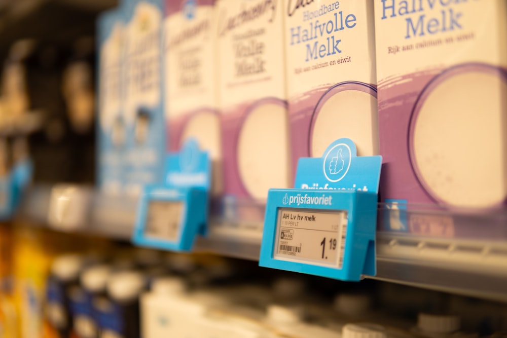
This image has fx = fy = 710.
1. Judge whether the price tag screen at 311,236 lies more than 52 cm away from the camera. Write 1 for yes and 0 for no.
0
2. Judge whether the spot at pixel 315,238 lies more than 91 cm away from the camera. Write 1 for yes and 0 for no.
0
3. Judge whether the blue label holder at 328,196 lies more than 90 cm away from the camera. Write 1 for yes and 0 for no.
0
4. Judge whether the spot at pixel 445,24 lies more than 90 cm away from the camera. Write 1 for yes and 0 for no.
0
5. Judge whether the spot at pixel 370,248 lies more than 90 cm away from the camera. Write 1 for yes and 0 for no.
0
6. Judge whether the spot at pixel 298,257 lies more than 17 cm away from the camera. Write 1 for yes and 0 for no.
1
